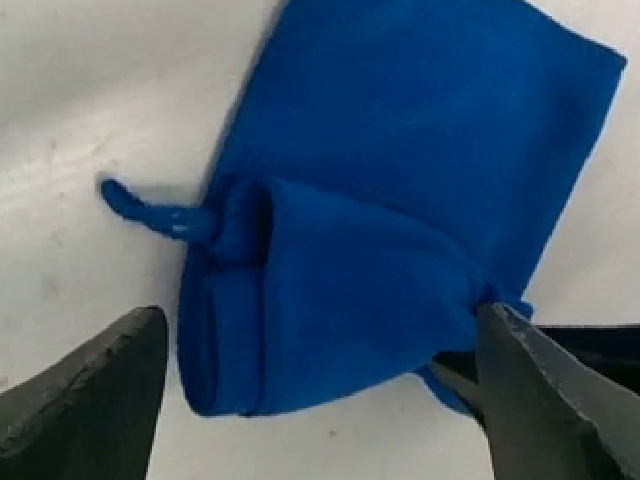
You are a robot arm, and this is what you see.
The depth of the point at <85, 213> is 22.1 centimeters.
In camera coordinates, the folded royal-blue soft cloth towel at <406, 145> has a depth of 26.6 centimeters.
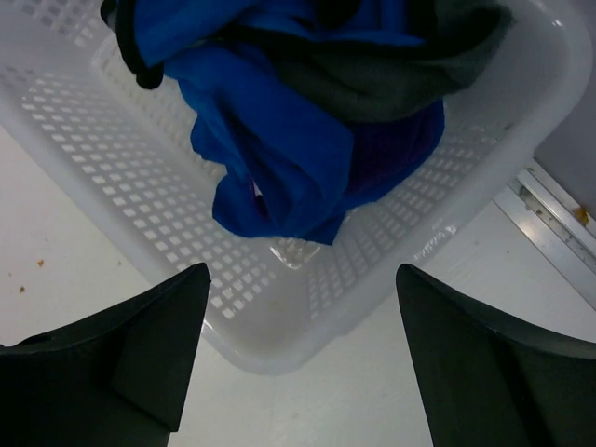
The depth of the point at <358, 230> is 27.6 centimeters.
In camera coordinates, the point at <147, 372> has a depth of 9.2 centimeters.
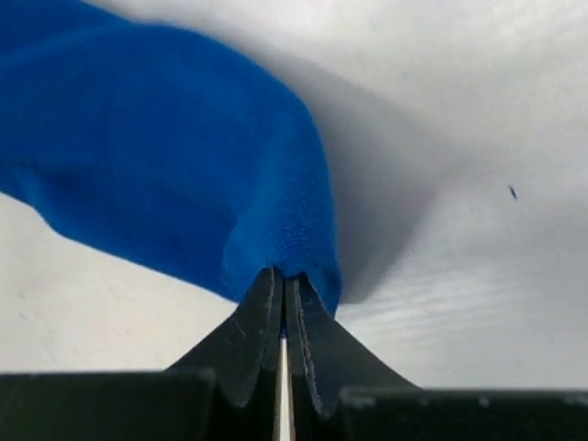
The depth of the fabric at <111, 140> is 22.4 centimeters.
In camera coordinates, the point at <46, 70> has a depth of 21.8 centimeters.
